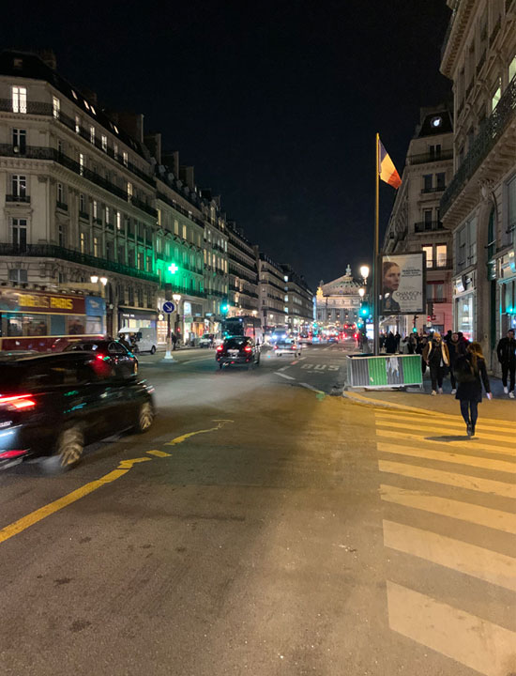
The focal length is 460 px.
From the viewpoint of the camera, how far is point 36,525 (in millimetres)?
4609

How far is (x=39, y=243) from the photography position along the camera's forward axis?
3659 centimetres

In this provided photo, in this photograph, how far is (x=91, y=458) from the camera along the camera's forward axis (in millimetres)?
7094

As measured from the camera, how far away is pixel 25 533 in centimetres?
441

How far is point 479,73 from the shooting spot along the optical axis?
69.1ft

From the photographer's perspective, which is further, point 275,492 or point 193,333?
point 193,333

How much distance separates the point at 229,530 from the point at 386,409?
869 centimetres

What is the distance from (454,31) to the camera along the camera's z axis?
24.3 m

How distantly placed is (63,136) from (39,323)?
77.5 ft

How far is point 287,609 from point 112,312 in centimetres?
4465

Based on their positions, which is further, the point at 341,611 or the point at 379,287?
the point at 379,287

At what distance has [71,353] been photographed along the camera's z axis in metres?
7.23

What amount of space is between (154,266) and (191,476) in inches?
2063

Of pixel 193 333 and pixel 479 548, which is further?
pixel 193 333

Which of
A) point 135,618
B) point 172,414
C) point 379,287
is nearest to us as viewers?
point 135,618

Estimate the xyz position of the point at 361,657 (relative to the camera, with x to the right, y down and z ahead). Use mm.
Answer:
(627, 1932, 2773)

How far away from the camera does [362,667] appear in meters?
2.70

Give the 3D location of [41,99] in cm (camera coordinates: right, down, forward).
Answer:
(-1721, -1893, 3650)

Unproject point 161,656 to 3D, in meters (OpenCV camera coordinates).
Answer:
(-0.58, 1.91, 2.75)

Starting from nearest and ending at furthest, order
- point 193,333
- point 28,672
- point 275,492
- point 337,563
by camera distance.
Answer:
1. point 28,672
2. point 337,563
3. point 275,492
4. point 193,333

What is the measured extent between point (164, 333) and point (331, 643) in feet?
184

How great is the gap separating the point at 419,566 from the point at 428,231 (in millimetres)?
44689

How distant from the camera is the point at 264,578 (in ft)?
11.9
